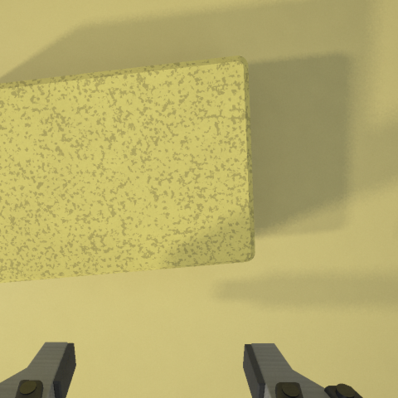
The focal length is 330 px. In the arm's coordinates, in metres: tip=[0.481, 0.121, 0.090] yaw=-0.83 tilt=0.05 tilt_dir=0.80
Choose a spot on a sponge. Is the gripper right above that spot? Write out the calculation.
Sponge: at (98, 171)
Going straight down, the gripper lands at: (159, 294)
Error right in the image ≈ -0.020 m
Error up in the image ≈ 0.064 m
Image right, in the arm's axes = (cos(yaw), sin(yaw)) = (cos(-0.83), sin(-0.83)) = (0.675, -0.738)
Image up, in the arm's axes = (-sin(yaw), cos(yaw)) = (0.738, 0.675)
Move = error right × image right + error up × image up = -0.020 × (0.675, -0.738) + 0.064 × (0.738, 0.675) = (0.034, 0.058) m
Goal = tip + move = (0.481, 0.121) + (0.034, 0.058) = (0.515, 0.179) m
Length of the move = √(0.034² + 0.058²) = 0.067 m
Lined up (within 0.02 m)? 0.067 ≥ 0.02, so no
